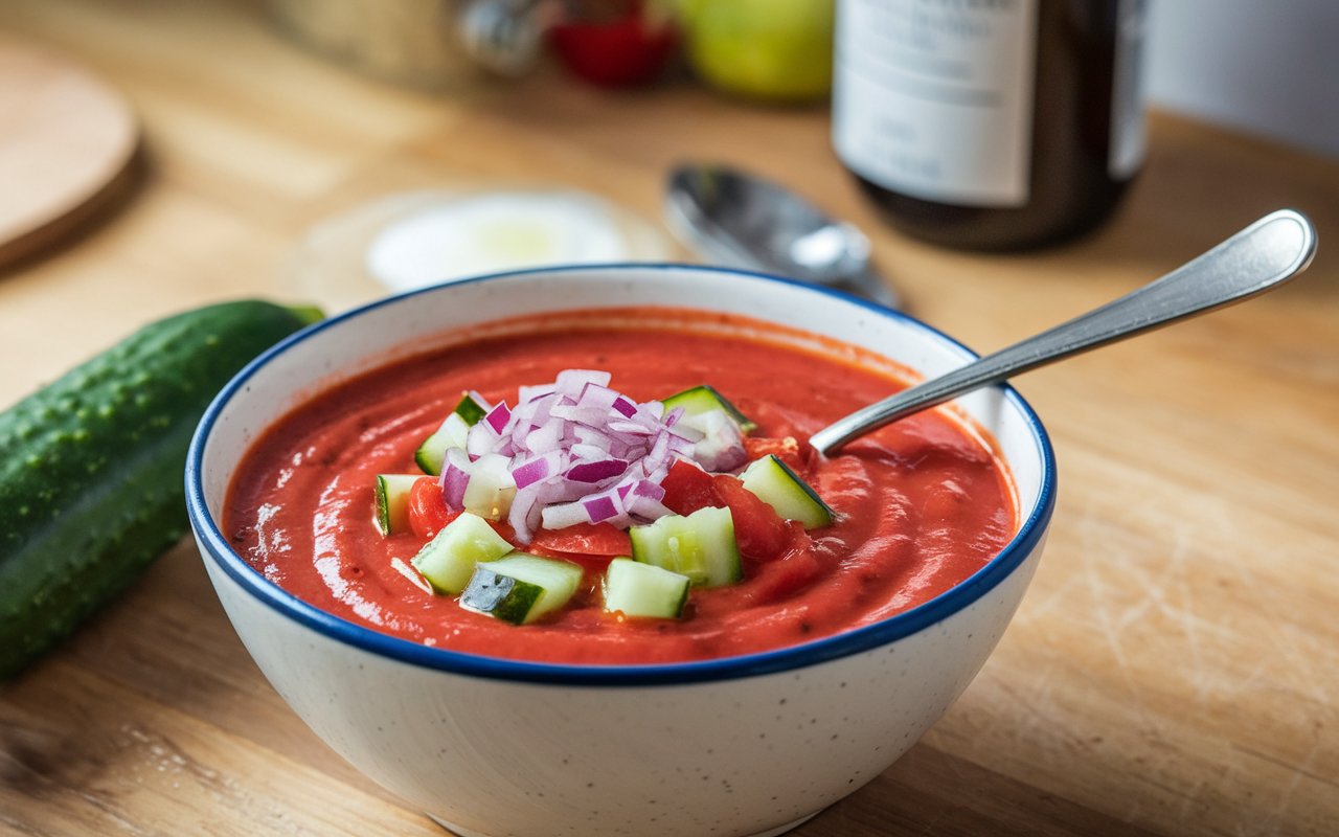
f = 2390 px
depth gap the blurred spoon in background seen at [769, 230] vs the metal spoon seen at [1114, 318] = 0.199 m
distance camera to the spot at [437, 24] = 0.733 m
the spot at [1252, 32] camera range = 0.706 m
